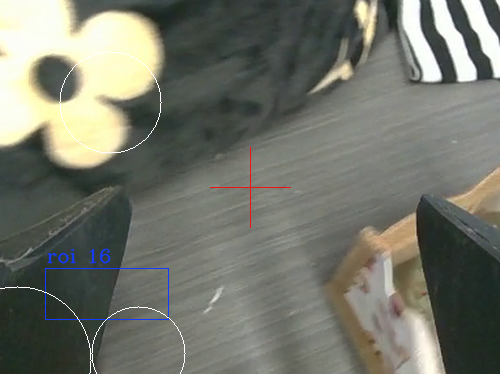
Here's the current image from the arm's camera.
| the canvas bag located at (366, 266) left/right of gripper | right |
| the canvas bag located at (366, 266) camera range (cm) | 29 |
